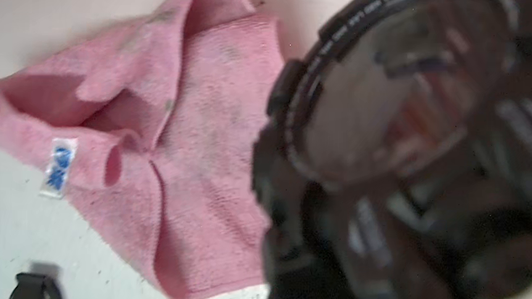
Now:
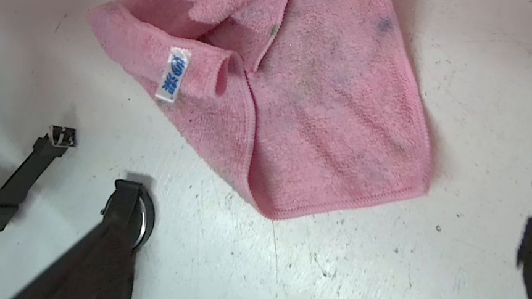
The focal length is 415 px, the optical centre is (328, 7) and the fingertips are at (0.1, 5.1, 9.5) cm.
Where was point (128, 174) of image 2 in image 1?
[32, 265]
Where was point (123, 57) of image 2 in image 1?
[6, 145]
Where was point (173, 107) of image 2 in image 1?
[70, 192]
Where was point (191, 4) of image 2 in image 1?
[80, 79]
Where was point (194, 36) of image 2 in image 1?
[80, 119]
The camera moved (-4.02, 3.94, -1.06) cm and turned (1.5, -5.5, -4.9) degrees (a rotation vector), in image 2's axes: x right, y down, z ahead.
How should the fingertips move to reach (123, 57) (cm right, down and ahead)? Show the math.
In image 1: (6, 145)
Lens distortion: small
With the camera's turn undone = (6, 145) rotated by (-1.5, 5.5, 4.9) degrees = (53, 123)
Parallax in x = 53 - 123 = -70 px
Pixels from centre = 53 - 328 = -275 px
Depth = (focal length × move right - pixels from centre × move ahead) / parallax = (415 × (-4.02) - (-275) × (-1.06)) / (-70) = (-1668.3 - 291.5) / (-70) = -1959.8 / (-70) = 28.0 cm
Right of the camera ≈ -13.8 cm
Down from the camera ≈ 3.1 cm
Offset = (right, down, depth) - fingertips = (-13.8, 3.1, 28.0) - (0.1, 5.1, 9.5) = (-13.9, -2.0, 18.5) cm
Would closing now pinch that exact spot? no
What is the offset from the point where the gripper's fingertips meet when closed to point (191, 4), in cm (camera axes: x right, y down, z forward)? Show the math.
In image 1: (80, 79)
Lens distortion: small
With the camera's turn undone = (80, 79) rotated by (-1.5, 5.5, 4.9) degrees = (125, 67)
Parallax in x = 125 - 191 = -66 px
Pixels from centre = 125 - 328 = -203 px
Depth = (focal length × move right - pixels from centre × move ahead) / parallax = (415 × (-4.02) - (-203) × (-1.06)) / (-66) = (-1668.3 - 215.18) / (-66) = -1883.48 / (-66) = 28.5 cm
Right of the camera = (x - centre x) × depth / focal length = (191 - 328) × 28.5 / 415 = -9.4 cm
Down from the camera = (y - centre y) × depth / focal length = (4 - 7) × 28.5 / 415 = -0.2 cm
Offset = (right, down, depth) - fingertips = (-9.4, -0.2, 28.5) - (0.1, 5.1, 9.5) = (-9.5, -5.3, 19.0) cm
Would closing now pinch that exact spot? no
